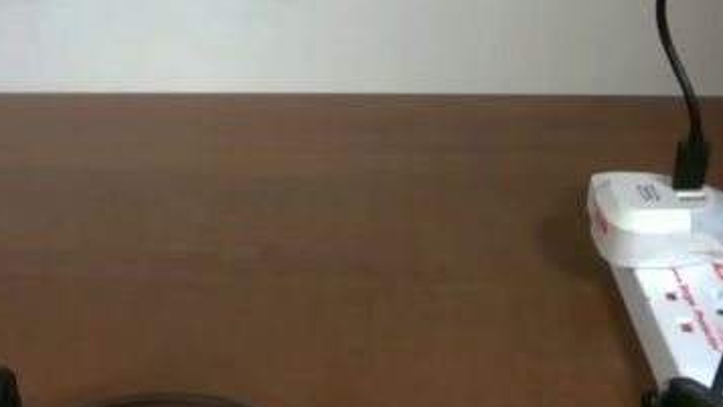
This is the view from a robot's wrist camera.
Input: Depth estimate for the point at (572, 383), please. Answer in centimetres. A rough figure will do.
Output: 32 centimetres
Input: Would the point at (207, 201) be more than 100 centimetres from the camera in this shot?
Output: No
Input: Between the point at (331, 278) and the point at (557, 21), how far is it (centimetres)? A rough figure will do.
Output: 34 centimetres
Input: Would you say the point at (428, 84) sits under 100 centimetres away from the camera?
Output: Yes
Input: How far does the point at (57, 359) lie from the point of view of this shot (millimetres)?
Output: 339 millimetres
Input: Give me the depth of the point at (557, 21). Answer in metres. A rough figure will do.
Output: 0.59 metres
